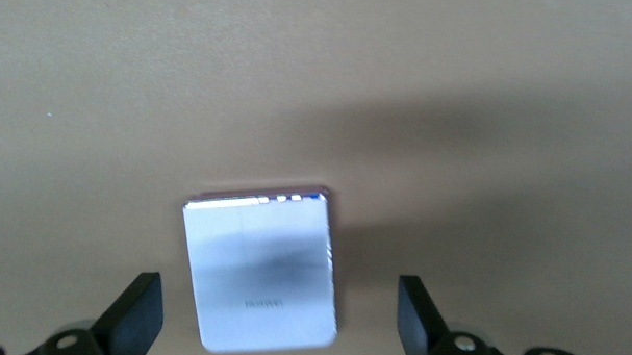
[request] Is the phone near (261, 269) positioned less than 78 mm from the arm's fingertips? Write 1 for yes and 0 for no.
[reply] 1
